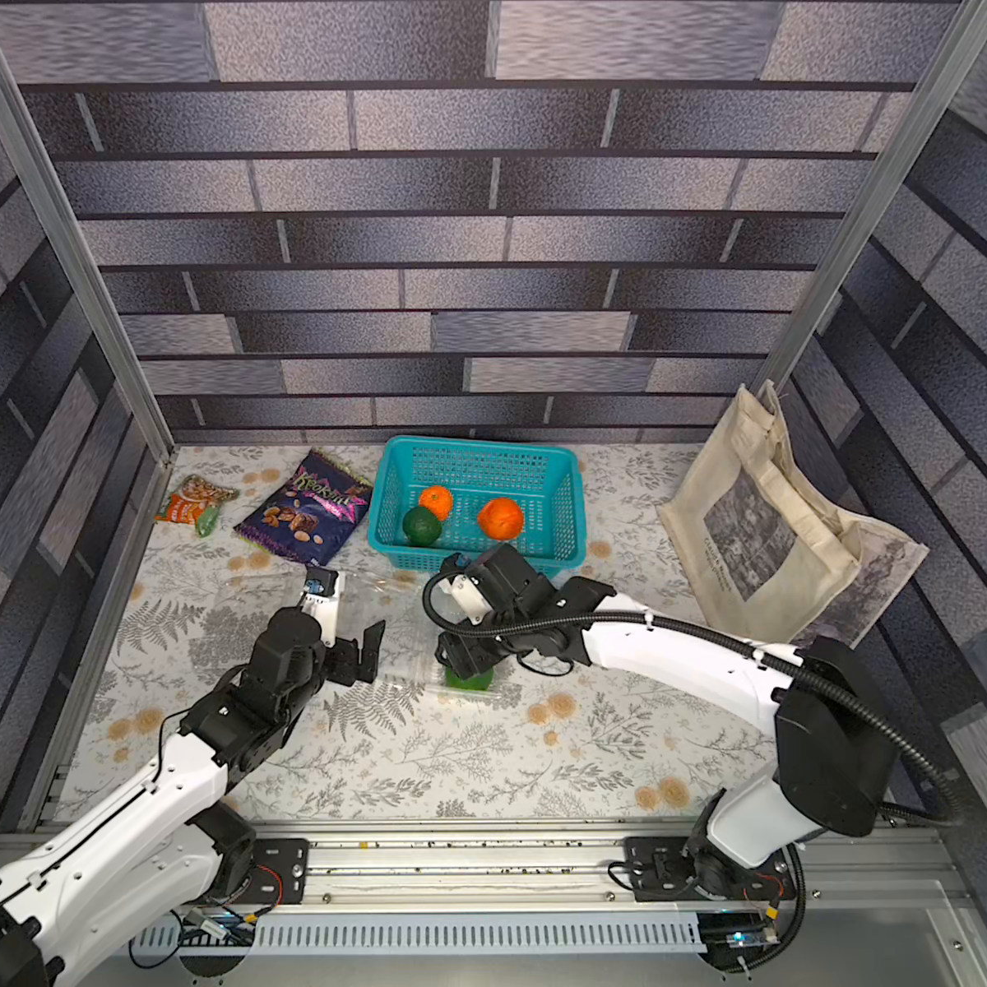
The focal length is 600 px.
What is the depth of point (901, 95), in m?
0.789
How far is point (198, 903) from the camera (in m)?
0.730
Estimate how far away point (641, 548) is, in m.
1.079
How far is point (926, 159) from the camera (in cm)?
80.1
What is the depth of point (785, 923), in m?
0.715
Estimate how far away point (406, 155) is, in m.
0.850
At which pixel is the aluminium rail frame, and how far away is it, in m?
(487, 905), 0.752 m
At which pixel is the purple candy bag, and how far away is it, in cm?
(310, 515), 105.5 cm
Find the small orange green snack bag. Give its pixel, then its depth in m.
(197, 502), 1.091 m
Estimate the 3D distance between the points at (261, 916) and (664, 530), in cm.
87.3
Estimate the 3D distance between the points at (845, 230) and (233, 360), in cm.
103.1
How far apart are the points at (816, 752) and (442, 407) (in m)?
0.900
